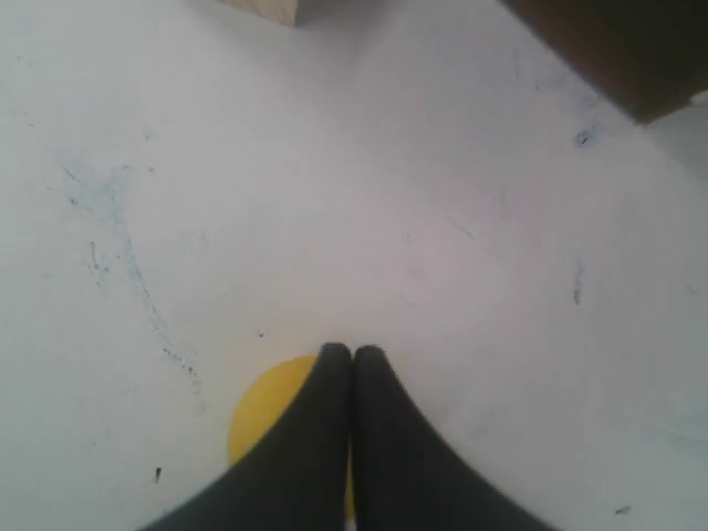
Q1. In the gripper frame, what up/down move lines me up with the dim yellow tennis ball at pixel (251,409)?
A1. 6.8 centimeters down.

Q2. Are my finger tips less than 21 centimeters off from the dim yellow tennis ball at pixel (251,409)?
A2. Yes.

